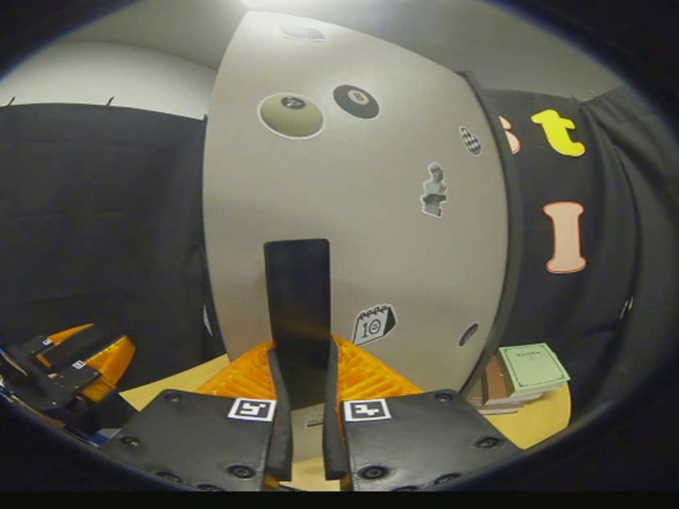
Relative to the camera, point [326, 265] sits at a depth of 12.5 centimeters.
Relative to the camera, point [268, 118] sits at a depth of 13.1 centimeters.
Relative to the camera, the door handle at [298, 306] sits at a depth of 12.2 centimeters.
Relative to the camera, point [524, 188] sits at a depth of 70.3 centimeters.
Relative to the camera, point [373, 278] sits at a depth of 17.4 centimeters.
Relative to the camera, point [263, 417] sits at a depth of 6.5 centimeters.
